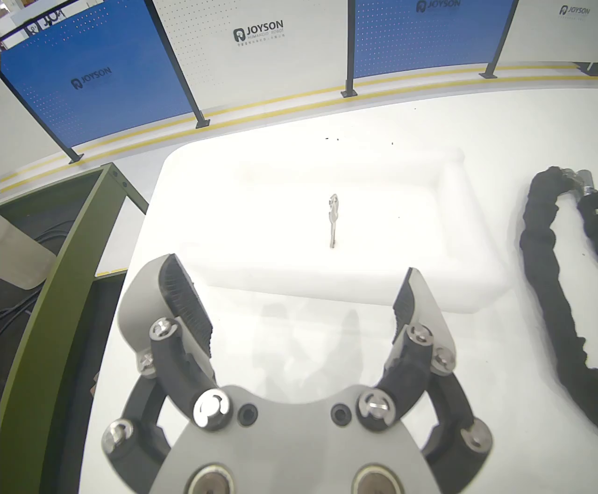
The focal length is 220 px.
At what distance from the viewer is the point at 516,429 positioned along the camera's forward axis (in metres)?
0.125

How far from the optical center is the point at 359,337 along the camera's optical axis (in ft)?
0.559

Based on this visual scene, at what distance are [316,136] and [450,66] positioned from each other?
2.793 meters

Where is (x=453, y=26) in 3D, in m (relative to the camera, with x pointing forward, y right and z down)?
(1.738, 1.401, -2.006)

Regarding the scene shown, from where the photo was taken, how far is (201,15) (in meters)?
1.619

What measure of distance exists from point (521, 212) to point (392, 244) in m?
0.155

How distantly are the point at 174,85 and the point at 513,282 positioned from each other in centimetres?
268.3

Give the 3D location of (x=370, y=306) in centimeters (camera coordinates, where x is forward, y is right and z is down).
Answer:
(18.3, 6.3, 4.2)

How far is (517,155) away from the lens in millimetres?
266

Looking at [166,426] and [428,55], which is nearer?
[166,426]

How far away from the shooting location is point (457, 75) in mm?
2035

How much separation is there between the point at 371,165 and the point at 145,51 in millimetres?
2529

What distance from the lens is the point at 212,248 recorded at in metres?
0.183

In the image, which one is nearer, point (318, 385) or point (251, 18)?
point (318, 385)

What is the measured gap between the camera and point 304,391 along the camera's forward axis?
0.155 metres

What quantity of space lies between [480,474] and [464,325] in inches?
3.72

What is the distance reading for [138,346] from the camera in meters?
0.084

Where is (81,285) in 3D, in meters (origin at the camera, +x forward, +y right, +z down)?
(0.278, -0.279, 0.039)

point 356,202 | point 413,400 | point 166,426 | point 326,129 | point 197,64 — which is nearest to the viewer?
point 413,400

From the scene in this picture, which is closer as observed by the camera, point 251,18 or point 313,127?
point 313,127

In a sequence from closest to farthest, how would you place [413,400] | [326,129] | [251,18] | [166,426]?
1. [413,400]
2. [166,426]
3. [326,129]
4. [251,18]

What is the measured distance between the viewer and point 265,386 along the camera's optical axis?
0.524 feet

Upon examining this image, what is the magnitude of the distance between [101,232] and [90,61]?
2.478 meters
